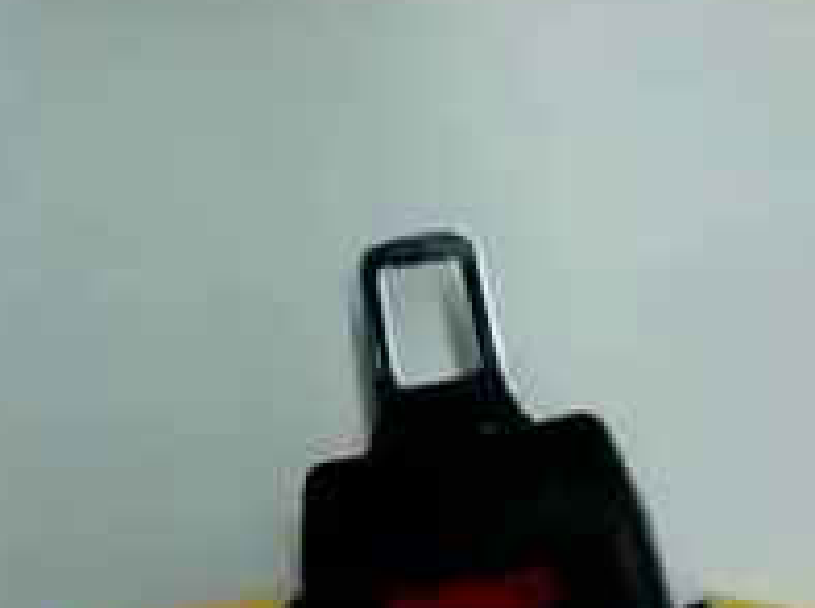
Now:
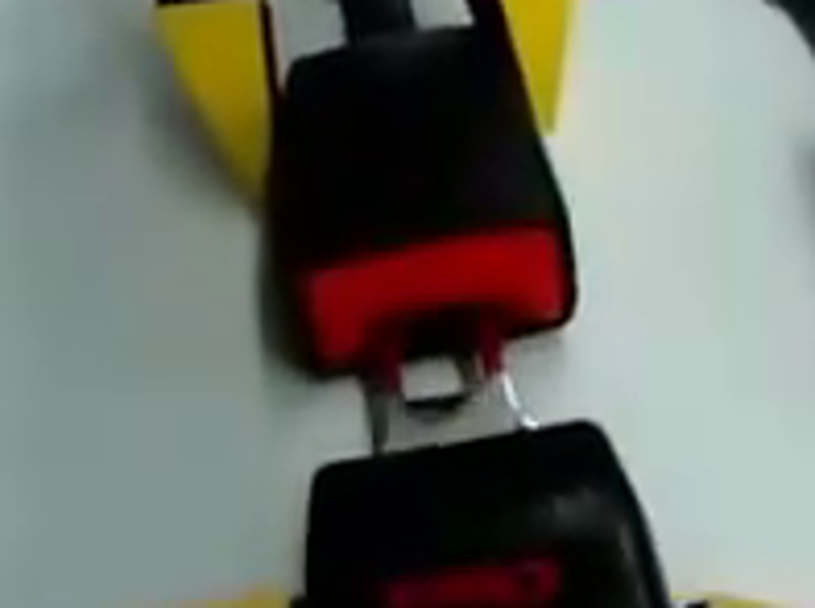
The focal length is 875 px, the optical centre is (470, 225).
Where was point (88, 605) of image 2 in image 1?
[132, 53]
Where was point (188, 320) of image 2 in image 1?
out of view
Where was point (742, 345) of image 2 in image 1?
out of view
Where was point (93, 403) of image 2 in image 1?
out of view
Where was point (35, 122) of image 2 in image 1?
out of view
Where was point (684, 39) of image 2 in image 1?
out of view
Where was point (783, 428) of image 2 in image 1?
out of view
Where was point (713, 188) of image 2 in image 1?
out of view
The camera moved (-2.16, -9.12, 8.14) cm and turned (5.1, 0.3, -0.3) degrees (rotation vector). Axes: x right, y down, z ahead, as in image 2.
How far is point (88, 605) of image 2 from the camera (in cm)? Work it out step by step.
Match in image 1: (132, 53)
Lens distortion: too large to triangulate
Depth ≈ 13.0 cm
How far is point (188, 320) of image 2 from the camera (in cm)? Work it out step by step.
Match in image 1: out of view, so can't triangulate
Depth ≈ 16.9 cm
